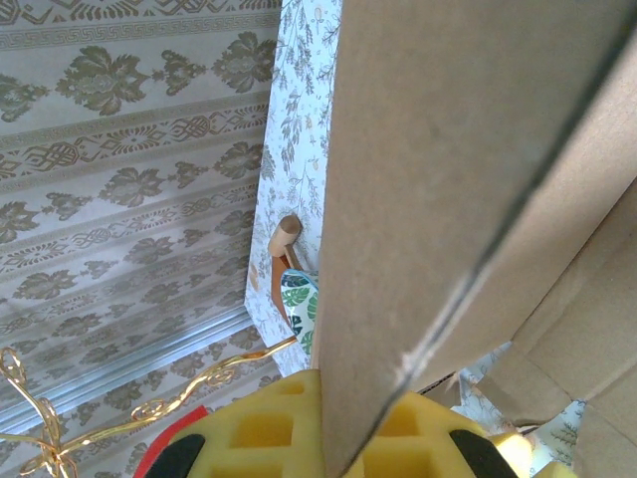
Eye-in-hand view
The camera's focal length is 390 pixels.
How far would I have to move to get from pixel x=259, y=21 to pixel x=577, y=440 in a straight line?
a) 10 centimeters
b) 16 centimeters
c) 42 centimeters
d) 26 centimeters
c
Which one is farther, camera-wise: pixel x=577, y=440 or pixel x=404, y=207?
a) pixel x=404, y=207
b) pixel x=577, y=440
b
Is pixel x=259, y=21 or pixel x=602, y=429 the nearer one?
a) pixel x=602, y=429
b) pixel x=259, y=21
a
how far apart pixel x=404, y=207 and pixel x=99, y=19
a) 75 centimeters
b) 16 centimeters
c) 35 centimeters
c
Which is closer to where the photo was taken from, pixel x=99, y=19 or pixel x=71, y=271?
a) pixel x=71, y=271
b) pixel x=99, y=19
b
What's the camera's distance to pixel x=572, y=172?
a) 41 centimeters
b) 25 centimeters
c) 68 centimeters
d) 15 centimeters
d
